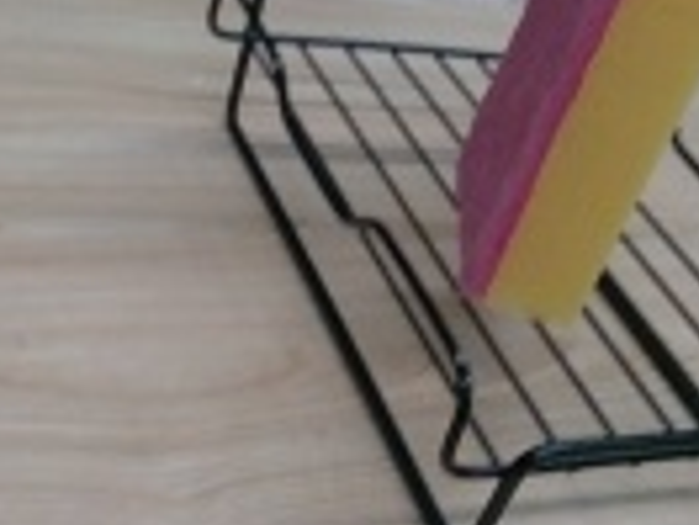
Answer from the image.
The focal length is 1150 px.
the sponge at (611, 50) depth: 26 centimeters
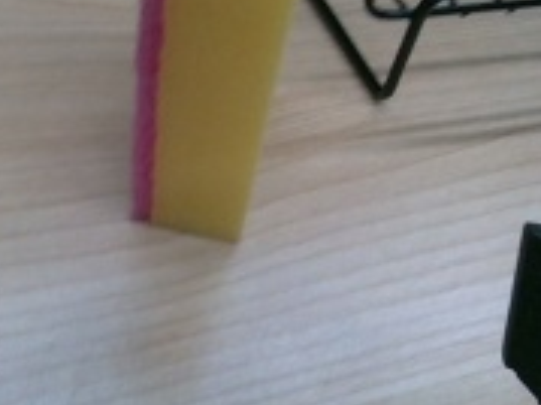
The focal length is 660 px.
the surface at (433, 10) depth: 21 centimeters
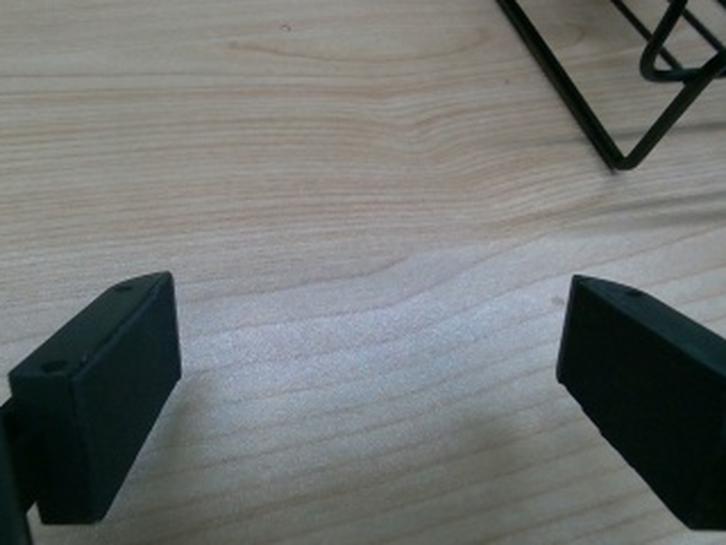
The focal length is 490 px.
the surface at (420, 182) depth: 15 centimeters
